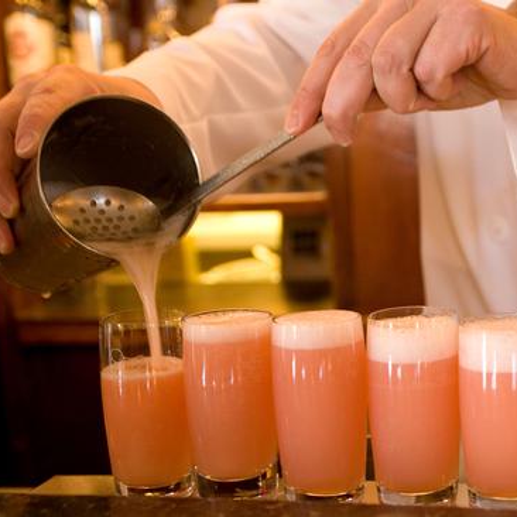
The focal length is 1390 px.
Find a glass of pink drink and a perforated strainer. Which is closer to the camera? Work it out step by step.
Glass of pink drink: pixel (414, 403), depth ≈ 74.5 cm
Perforated strainer: pixel (141, 211), depth ≈ 84.2 cm
Comparison: 74.5 < 84.2
Answer: glass of pink drink
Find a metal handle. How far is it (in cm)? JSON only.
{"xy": [229, 173], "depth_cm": 78.2}
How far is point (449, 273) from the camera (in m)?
1.07
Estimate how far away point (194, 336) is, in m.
0.78
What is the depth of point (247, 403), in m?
0.78
